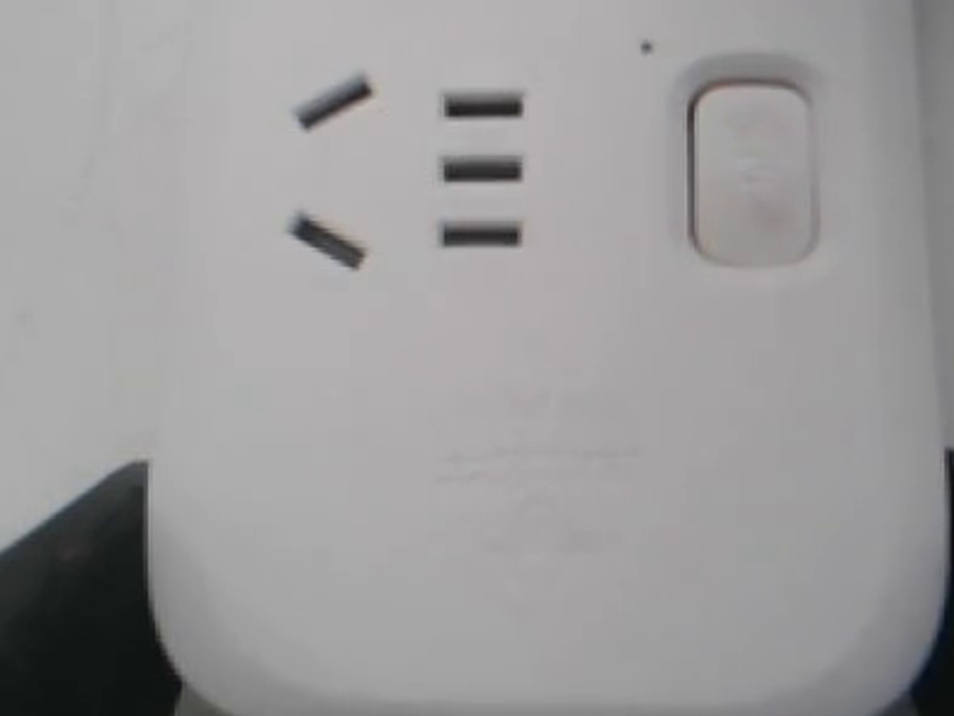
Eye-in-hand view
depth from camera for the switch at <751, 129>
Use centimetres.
Somewhere near 11.1 centimetres.
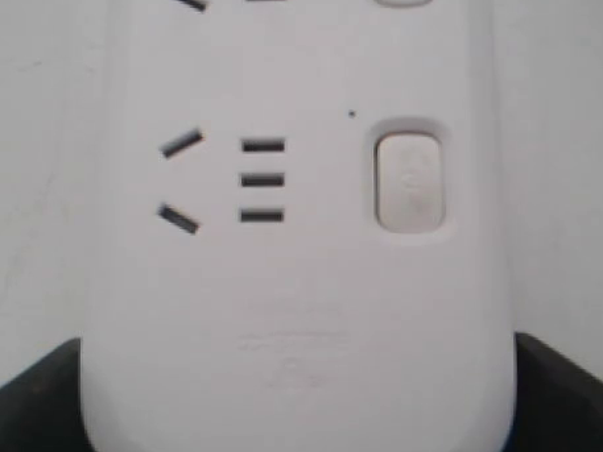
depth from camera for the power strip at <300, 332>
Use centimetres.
Somewhere near 10.5 centimetres.
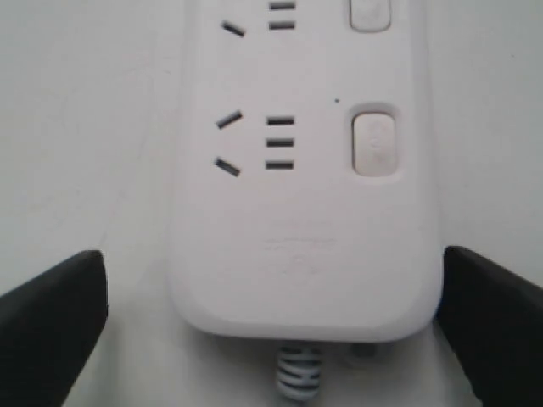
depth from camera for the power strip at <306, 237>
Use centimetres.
Somewhere near 10.7 centimetres.
